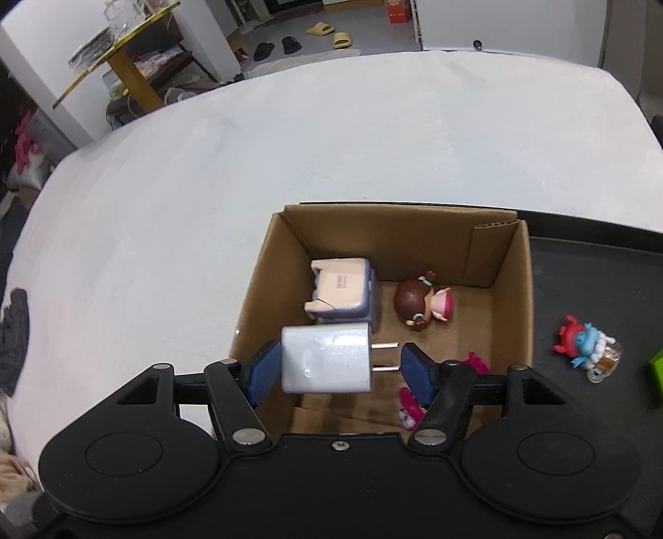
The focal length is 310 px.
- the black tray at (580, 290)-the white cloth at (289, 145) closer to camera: black tray
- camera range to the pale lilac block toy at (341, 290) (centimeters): 20.4
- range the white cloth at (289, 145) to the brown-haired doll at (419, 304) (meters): 0.286
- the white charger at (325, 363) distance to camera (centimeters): 12.9
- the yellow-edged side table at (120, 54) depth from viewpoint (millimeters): 616
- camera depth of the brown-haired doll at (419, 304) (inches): 8.0
